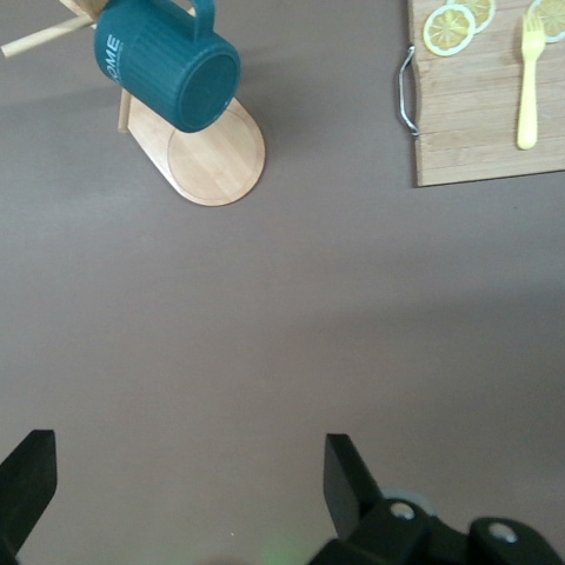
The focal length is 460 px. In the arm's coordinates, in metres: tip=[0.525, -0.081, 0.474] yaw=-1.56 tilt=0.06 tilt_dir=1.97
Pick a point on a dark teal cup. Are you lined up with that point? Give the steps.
Dark teal cup: at (163, 53)
Going straight down, the gripper lands at: (233, 293)
Offset right in the picture ≈ -0.041 m
Offset up in the picture ≈ 0.214 m
Picture right, in the arm's axes = (cos(yaw), sin(yaw)) = (cos(-1.56), sin(-1.56)) = (0.011, -1.000)
Picture up, in the arm's axes = (-sin(yaw), cos(yaw)) = (1.000, 0.011)
Move = offset right · picture right + offset up · picture up = -0.041 · (0.011, -1.000) + 0.214 · (1.000, 0.011) = (0.214, 0.043) m
Target = tip + move = (0.525, -0.081) + (0.214, 0.043) = (0.739, -0.038) m
Distance to move = √(0.214² + 0.043²) = 0.218 m
Lined up (within 0.02 m)? 0.218 ≥ 0.02, so no
